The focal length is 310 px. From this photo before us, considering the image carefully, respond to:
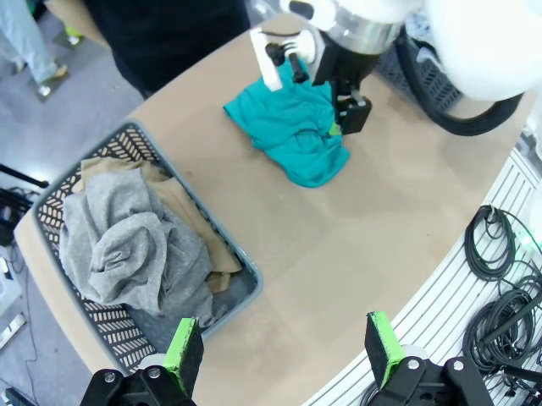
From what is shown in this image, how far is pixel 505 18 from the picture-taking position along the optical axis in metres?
0.123

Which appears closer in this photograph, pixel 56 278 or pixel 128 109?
pixel 56 278

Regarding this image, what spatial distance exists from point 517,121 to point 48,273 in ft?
3.477

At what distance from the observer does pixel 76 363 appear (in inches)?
46.96

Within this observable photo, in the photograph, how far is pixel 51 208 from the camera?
0.391 metres

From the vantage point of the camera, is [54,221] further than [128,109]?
No

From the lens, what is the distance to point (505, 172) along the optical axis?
65.5cm

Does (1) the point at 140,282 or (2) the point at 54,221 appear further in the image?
(2) the point at 54,221

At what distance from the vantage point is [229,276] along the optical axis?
43.2cm

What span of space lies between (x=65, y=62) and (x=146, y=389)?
237.5cm

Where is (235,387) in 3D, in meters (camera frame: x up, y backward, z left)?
(-0.288, -0.419, 0.053)

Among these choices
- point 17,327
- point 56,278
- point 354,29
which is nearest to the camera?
point 354,29

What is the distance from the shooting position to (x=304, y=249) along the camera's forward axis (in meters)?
0.476

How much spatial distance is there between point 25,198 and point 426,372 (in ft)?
6.598

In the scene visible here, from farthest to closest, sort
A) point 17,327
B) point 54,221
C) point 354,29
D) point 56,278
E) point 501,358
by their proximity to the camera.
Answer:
point 17,327
point 501,358
point 56,278
point 54,221
point 354,29

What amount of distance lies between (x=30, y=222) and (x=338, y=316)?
1.981 ft

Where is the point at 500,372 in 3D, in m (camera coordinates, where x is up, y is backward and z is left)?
(-0.412, -0.508, -0.563)

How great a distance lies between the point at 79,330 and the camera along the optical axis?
0.437m

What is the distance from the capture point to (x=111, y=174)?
0.308 meters

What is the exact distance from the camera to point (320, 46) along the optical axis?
28.9 cm

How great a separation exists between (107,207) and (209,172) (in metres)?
0.226

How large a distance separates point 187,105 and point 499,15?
52.0 centimetres

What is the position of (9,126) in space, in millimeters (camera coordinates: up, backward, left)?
(544, -1557, 1834)
